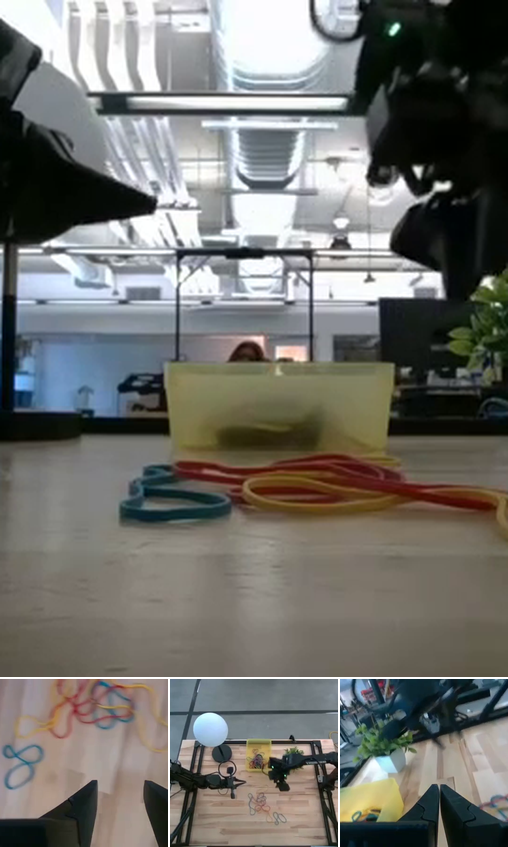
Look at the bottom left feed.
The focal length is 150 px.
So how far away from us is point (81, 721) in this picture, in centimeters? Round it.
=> 23cm
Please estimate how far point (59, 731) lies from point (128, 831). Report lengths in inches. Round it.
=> 7in
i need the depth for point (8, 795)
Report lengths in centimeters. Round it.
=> 28cm
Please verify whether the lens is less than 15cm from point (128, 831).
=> no
